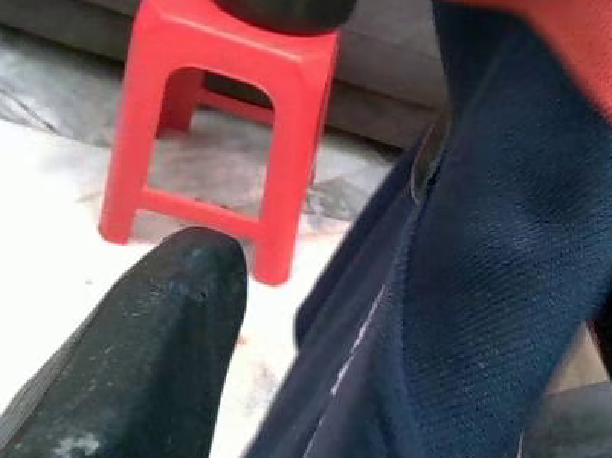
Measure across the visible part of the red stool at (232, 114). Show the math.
Physical size ≈ 28.1 cm
Edge pixels: (124, 91), (319, 134)
Size in the image = √((319 − 124)² + (134 − 91)²) = 200 px
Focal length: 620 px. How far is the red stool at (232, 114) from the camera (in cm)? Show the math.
Depth = focal length × physical size ÷ size in the image = 620 × 28.1 ÷ 200 = 87.1 cm
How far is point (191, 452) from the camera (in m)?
0.07
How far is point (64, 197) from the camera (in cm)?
104.8
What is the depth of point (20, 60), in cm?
125.3
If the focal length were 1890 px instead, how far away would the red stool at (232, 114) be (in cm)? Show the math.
Depth = focal length × physical size ÷ size in the image = 1890 × 28.1 ÷ 200 = 265.5 cm
